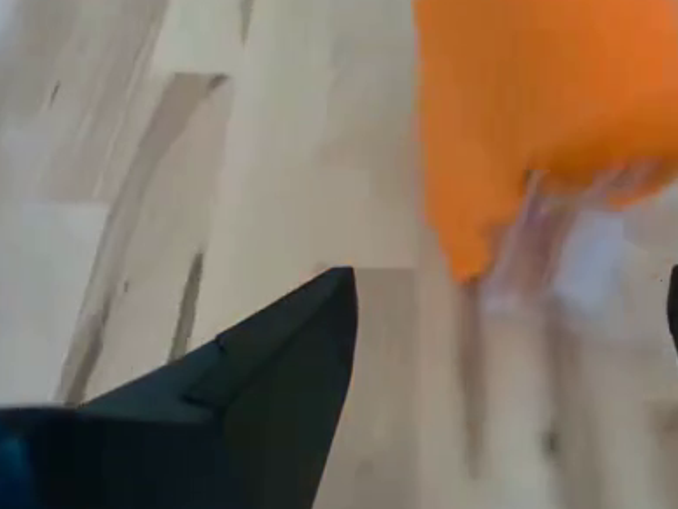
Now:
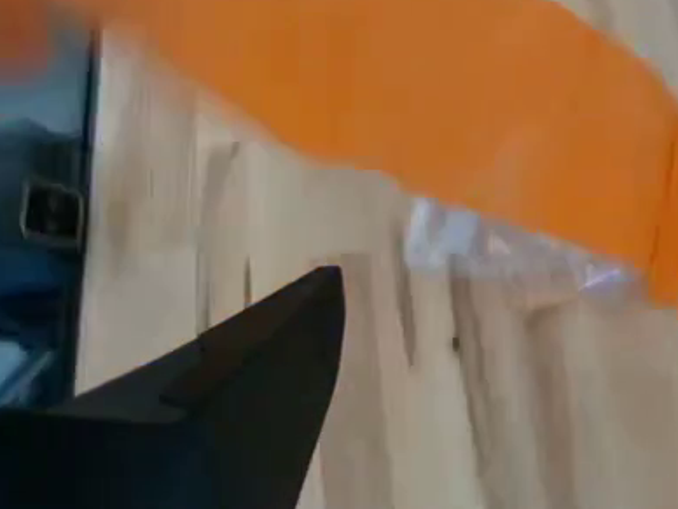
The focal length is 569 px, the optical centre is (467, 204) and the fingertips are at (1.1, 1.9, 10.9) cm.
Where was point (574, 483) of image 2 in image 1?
out of view
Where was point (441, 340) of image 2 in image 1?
[527, 433]
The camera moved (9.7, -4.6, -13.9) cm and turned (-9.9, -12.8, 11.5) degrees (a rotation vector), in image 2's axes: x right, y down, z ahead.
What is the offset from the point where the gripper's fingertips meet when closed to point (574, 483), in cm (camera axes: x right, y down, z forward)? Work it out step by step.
Same point in image 1: out of view, so can't triangulate
Depth ≈ 30.7 cm
Right of the camera = (x − centre x) × depth ÷ focal length = (574 − 467) × 30.7 ÷ 569 = 5.8 cm
Down from the camera = (y − centre y) × depth ÷ focal length = (483 − 204) × 30.7 ÷ 569 = 15.1 cm
Offset = (right, down, depth) − fingertips = (5.8, 15.1, 30.7) − (1.1, 1.9, 10.9) = (4.7, 13.2, 19.8) cm
If I closed now, would that point be between the fingertips? no
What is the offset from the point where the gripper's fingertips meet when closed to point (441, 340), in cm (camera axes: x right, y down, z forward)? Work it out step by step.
Same point in image 1: (527, 433)
Lens distortion: small
Without the rotation = (527, 433) rotated by (9.9, 12.8, -11.5) degrees = (690, 306)
Disparity in x = 690 − 441 = 249 px
Pixels from centre = 690 − 467 = 223 px
Depth = (focal length × move right − pixels from centre × move ahead) ÷ disparity = (569 × 9.7 − 223 × (-13.9)) ÷ 249 = (5519.3 − (-3099.7)) ÷ 249 = 8619 ÷ 249 = 34.6 cm
Right of the camera = (x − centre x) × depth ÷ focal length = (441 − 467) × 34.6 ÷ 569 = -1.6 cm
Down from the camera = (y − centre y) × depth ÷ focal length = (340 − 204) × 34.6 ÷ 569 = 8.3 cm
Offset = (right, down, depth) − fingertips = (-1.6, 8.3, 34.6) − (1.1, 1.9, 10.9) = (-2.7, 6.4, 23.7) cm
If I closed now, would that point be between the fingertips? no
